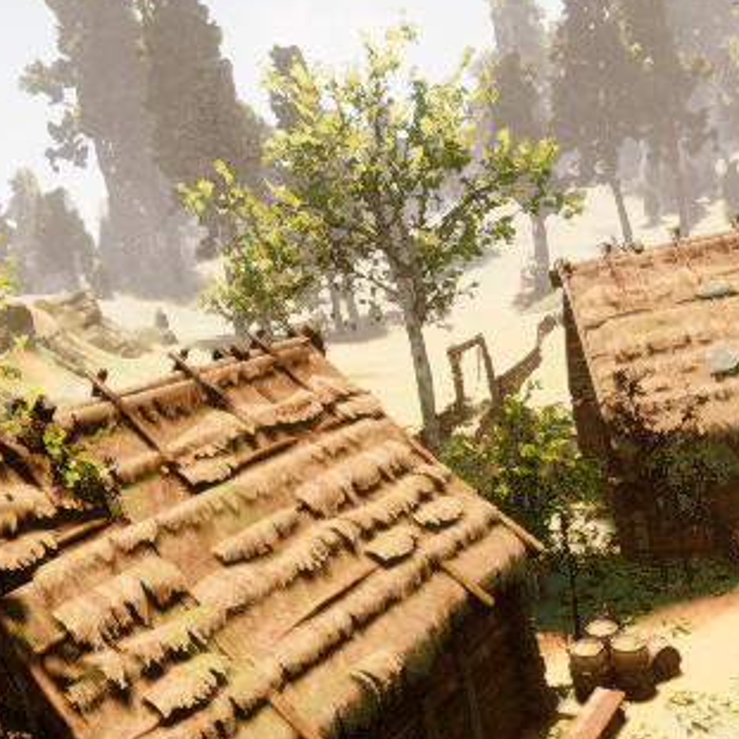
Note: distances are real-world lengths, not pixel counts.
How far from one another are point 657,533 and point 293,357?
10068 millimetres

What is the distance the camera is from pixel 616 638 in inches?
580

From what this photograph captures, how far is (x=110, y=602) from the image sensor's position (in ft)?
30.9

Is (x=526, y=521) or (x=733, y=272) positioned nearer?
(x=526, y=521)

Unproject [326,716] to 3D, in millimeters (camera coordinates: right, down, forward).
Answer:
(-564, 4464, 9610)

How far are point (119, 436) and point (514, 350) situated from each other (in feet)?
155

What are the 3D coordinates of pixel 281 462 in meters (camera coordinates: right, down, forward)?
(-1.51, 1.60, 12.76)

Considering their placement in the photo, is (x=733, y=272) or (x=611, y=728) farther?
(x=733, y=272)

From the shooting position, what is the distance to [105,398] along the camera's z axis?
1227 centimetres

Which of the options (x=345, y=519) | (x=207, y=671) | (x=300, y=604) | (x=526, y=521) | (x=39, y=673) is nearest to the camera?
(x=39, y=673)

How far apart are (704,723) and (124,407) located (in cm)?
1113

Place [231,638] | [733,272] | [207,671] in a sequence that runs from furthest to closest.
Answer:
1. [733,272]
2. [231,638]
3. [207,671]

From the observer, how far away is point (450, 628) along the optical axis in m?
11.9

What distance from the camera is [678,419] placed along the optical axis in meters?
19.4

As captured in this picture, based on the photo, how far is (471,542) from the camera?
13425mm

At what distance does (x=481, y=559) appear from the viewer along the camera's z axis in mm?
13126

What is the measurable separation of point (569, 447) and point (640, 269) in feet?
33.0

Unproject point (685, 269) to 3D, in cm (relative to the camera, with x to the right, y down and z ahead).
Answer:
(898, -279, 2206)

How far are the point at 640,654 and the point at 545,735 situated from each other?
2.32 metres

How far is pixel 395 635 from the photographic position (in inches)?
436

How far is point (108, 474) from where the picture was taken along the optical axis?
1106 centimetres

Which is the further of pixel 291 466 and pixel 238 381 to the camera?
pixel 238 381

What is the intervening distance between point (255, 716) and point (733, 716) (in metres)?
8.85
